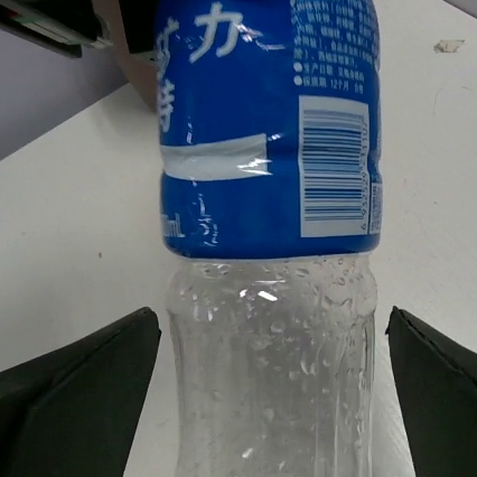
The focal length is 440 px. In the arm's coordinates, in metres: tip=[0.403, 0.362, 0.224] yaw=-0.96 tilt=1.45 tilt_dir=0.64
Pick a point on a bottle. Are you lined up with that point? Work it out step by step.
Bottle: at (269, 220)
Going straight down, the gripper lands at: (272, 319)
Error right in the image ≈ 0.012 m
Error up in the image ≈ 0.003 m
Image right, in the arm's axes = (cos(yaw), sin(yaw)) = (cos(-0.96), sin(-0.96)) = (0.574, -0.819)
Image up, in the arm's axes = (-sin(yaw), cos(yaw)) = (0.819, 0.574)
Move = error right · image right + error up · image up = 0.012 · (0.574, -0.819) + 0.003 · (0.819, 0.574) = (0.009, -0.008) m
Target = tip + move = (0.403, 0.362) + (0.009, -0.008) = (0.412, 0.354) m
Length of the move = √(0.009² + (-0.008)²) = 0.012 m
Lined up (within 0.02 m)? 0.012 < 0.02, so yes
